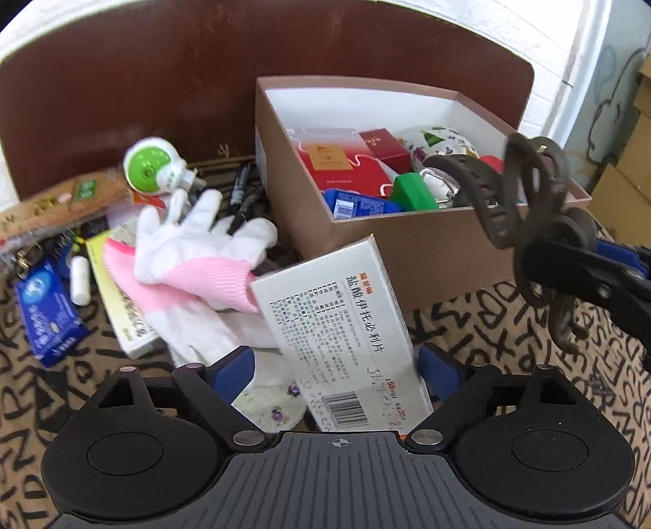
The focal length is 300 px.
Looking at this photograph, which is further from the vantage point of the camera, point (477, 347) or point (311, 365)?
point (477, 347)

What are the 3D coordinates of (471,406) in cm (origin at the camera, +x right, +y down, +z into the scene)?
(3.5, 3.4, 7.0)

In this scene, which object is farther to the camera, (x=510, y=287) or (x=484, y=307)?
(x=510, y=287)

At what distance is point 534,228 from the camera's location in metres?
0.108

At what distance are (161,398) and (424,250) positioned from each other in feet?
0.534

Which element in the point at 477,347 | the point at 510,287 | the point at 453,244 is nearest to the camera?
the point at 453,244

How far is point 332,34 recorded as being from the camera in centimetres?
28.0

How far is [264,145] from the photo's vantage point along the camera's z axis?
0.282m

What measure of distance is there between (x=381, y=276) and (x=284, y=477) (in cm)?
9.5

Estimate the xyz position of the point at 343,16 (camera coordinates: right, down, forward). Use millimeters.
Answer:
(6, -314, 265)

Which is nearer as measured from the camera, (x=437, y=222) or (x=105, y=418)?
(x=105, y=418)

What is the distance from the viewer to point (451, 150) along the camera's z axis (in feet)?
1.086

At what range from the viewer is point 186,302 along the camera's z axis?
187 millimetres

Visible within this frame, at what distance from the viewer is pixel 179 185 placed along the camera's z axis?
0.900ft

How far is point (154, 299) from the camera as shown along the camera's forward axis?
182 millimetres

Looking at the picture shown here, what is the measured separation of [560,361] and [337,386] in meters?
0.249

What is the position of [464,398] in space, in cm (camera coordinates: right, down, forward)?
(3.5, 3.4, 7.5)

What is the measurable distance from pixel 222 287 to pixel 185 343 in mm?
58

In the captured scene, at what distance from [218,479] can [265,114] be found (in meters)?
0.289

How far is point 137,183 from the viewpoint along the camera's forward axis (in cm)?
25.1

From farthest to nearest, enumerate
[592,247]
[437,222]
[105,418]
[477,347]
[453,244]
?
[477,347] > [453,244] > [437,222] > [592,247] > [105,418]

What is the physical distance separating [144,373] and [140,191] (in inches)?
7.41

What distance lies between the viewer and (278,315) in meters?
0.145
